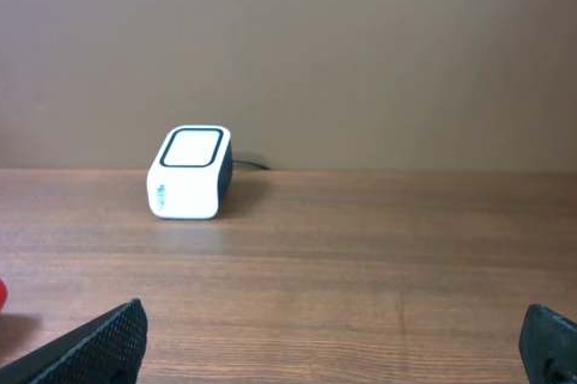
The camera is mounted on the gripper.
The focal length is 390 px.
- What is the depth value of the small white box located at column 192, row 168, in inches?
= 19.2
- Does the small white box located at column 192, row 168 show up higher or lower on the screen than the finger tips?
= higher
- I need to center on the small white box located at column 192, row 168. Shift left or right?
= left
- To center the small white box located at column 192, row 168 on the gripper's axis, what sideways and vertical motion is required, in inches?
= left by 7.1, down by 4.6
